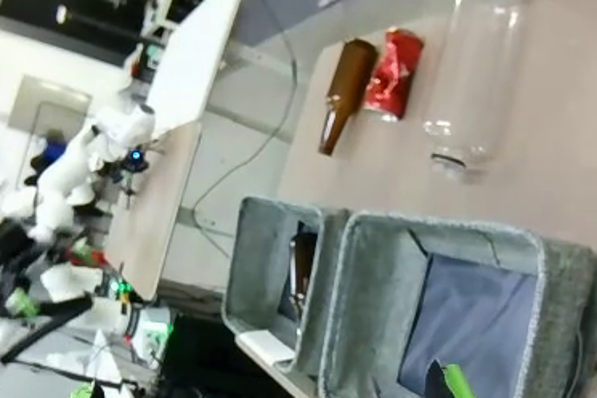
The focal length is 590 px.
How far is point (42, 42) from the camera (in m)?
5.324
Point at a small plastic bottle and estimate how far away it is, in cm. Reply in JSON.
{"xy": [467, 106], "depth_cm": 66.3}
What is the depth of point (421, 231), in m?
0.619
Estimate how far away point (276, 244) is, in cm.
97.5
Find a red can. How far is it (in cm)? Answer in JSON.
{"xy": [385, 97], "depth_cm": 77.7}
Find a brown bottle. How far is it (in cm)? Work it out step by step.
Position in the image: (358, 58)
Edge pixels: (326, 155), (364, 41)
Span in pixels = √((364 − 326)² + (155 − 41)²) = 120 px
Physical span ≈ 19.9 cm
Depth = focal length × physical span / span in pixels = 590 × 19.9 / 120 = 97.8 cm
